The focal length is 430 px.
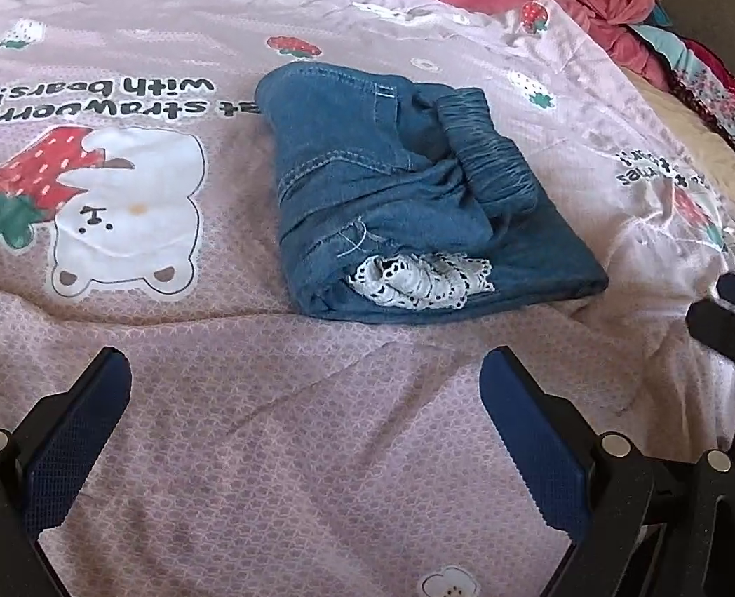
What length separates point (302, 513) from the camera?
140mm

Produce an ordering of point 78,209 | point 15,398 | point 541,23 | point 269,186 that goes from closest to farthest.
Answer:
point 15,398 → point 78,209 → point 269,186 → point 541,23

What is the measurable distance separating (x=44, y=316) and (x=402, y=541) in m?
0.169

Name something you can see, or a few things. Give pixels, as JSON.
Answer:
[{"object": "pink strawberry-print bedspread", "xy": [134, 406]}]

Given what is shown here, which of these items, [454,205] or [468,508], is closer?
[468,508]

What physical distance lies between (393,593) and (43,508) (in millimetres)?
126

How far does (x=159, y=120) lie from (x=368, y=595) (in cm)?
30.1

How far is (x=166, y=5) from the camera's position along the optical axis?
388 millimetres

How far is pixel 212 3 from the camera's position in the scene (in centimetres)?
41.9

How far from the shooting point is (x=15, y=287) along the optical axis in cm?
14.9

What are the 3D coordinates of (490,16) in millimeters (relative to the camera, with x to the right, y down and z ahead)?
(241, -486, 629)

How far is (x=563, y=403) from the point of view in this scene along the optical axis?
0.089 meters

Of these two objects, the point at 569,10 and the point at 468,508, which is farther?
the point at 569,10

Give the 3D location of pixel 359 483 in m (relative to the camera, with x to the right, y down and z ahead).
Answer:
(-0.001, 0.069, 0.151)

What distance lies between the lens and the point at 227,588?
0.401ft

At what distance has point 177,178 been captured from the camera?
22.5 centimetres

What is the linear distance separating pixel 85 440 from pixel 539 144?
427 mm

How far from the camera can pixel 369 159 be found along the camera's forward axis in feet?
0.602
